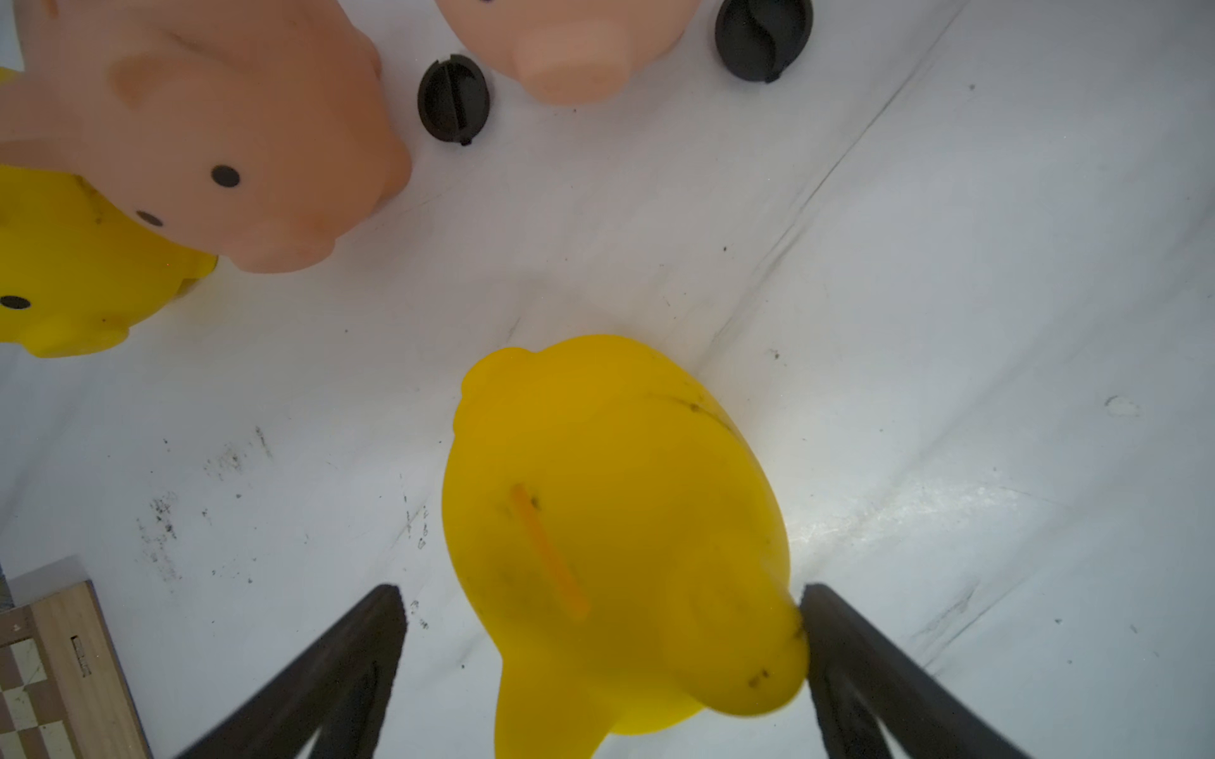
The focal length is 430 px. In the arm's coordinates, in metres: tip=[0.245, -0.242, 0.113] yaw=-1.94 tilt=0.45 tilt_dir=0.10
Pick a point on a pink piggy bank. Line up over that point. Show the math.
Pink piggy bank: pixel (209, 106)
Where the gripper would land: (651, 470)
Error right in the picture ≈ -0.123 m
Error up in the picture ≈ 0.123 m
Picture right, in the arm's axes = (cos(yaw), sin(yaw)) = (cos(-1.94), sin(-1.94)) = (-0.361, -0.933)
Picture up, in the arm's axes = (-sin(yaw), cos(yaw)) = (0.933, -0.361)
Move = error right * picture right + error up * picture up = -0.123 * (-0.361, -0.933) + 0.123 * (0.933, -0.361) = (0.159, 0.070) m
Goal = tip + move = (0.245, -0.242) + (0.159, 0.070) = (0.404, -0.172) m
Length of the move = sqrt(0.159^2 + 0.070^2) = 0.174 m
Already lined up (within 0.02 m)? 0.174 >= 0.02, so no
